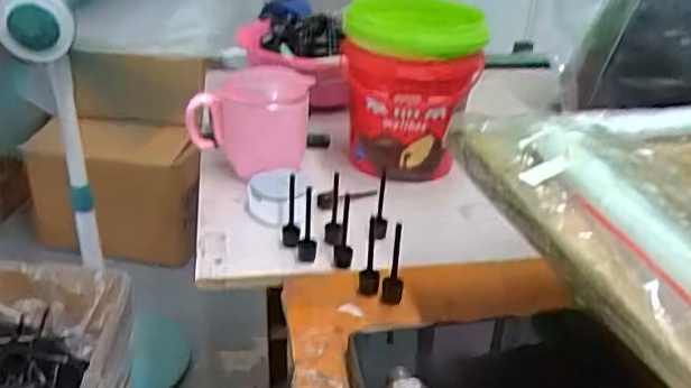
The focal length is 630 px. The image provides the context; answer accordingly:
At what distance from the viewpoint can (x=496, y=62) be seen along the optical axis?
3.201 feet

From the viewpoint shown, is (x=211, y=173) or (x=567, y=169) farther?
(x=211, y=173)

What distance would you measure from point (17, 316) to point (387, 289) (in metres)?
0.703

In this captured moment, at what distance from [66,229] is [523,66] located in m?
1.333

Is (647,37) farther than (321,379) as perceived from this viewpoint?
Yes

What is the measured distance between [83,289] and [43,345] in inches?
4.15

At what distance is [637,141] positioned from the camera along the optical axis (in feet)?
1.180

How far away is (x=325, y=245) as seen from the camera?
522 millimetres

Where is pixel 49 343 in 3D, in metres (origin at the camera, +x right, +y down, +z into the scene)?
(-0.422, 0.214, 0.904)

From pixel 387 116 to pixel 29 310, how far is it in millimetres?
650

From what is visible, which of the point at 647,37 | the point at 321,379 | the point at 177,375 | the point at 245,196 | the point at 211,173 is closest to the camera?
the point at 321,379

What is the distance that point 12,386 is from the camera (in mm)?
833

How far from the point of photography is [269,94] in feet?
1.816

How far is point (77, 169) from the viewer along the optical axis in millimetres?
1147

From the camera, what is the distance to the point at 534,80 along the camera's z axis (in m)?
0.949

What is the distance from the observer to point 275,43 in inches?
30.48

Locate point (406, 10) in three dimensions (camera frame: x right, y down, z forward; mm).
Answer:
(58, -174, 601)

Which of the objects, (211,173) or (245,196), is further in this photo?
(211,173)

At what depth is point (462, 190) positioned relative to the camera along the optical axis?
583mm

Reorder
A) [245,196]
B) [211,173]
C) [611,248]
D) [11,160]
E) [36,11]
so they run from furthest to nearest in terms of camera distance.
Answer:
[11,160] → [36,11] → [211,173] → [245,196] → [611,248]

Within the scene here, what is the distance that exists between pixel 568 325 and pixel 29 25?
32.34 inches

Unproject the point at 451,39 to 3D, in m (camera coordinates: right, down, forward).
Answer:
(0.089, -0.130, 0.533)

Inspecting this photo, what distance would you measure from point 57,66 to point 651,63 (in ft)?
3.033
